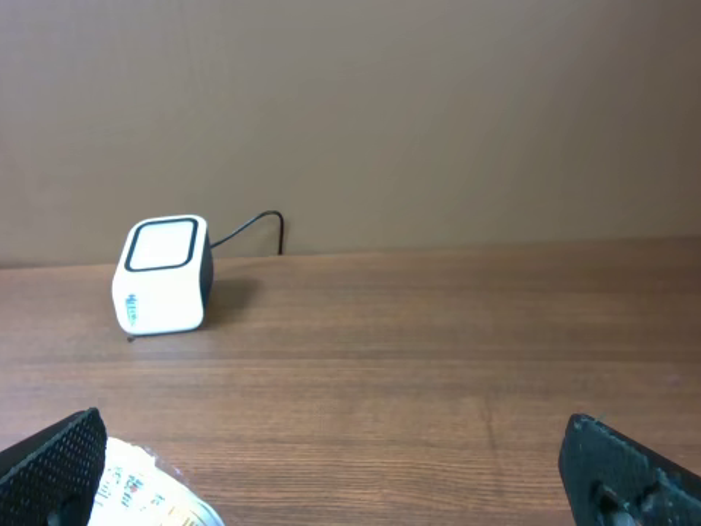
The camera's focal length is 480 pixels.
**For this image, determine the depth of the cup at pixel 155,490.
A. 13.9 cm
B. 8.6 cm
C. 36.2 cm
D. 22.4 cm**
D. 22.4 cm

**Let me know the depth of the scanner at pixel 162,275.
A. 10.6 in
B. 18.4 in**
B. 18.4 in

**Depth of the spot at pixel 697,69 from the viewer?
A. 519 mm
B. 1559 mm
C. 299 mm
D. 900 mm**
A. 519 mm

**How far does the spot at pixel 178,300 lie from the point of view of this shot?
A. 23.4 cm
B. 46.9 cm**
B. 46.9 cm

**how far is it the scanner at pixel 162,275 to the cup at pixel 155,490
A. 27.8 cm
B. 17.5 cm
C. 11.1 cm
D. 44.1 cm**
A. 27.8 cm

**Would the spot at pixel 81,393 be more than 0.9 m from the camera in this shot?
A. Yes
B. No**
B. No

